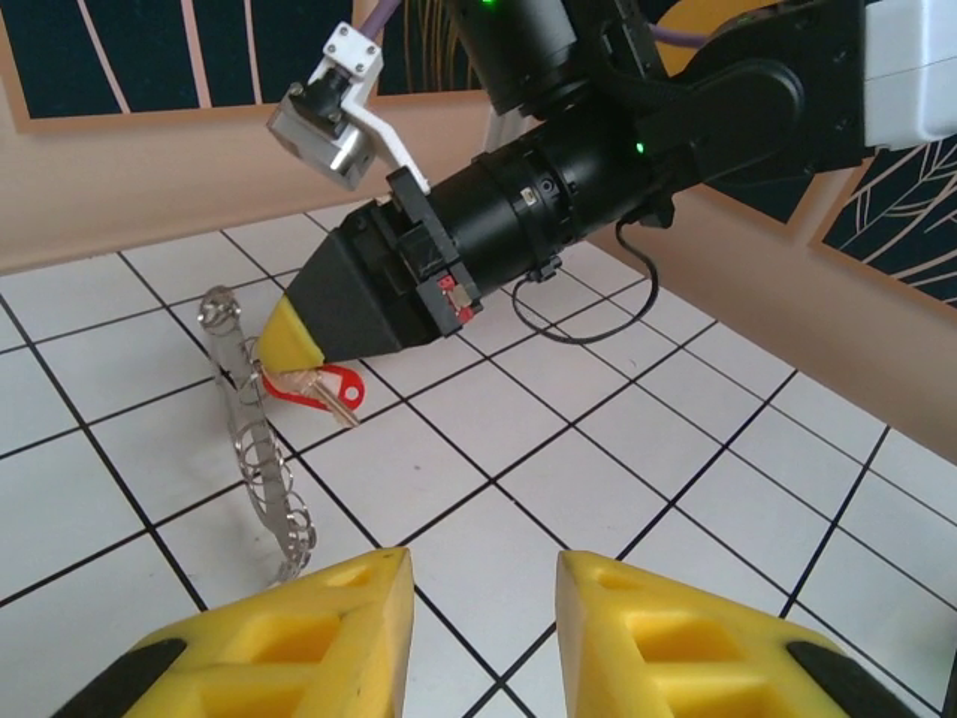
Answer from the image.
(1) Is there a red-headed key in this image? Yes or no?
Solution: yes
